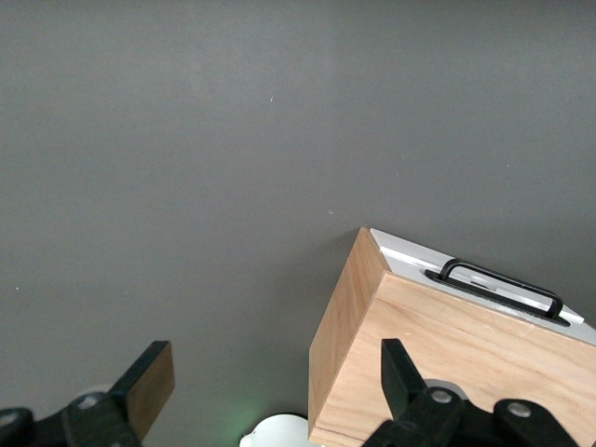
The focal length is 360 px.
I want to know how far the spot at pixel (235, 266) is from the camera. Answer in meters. Somewhere near 0.641 meters.
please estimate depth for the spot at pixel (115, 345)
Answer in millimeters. Its depth is about 690 millimeters.
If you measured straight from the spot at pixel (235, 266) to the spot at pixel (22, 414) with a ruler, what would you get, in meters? Roughly 0.542 meters in a straight line.
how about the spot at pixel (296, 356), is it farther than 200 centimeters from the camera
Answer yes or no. no
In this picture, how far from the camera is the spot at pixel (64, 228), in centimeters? It's about 63.2 centimeters away.
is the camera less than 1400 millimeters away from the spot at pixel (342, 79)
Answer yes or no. yes
